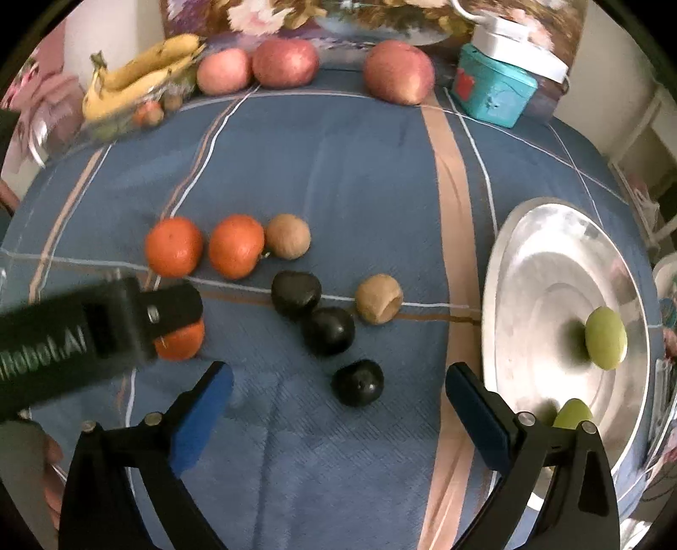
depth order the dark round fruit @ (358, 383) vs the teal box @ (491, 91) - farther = The teal box
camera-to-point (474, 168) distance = 17.2 centimeters
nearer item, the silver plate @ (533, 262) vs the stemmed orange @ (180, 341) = The stemmed orange
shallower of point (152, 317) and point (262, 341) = Point (152, 317)
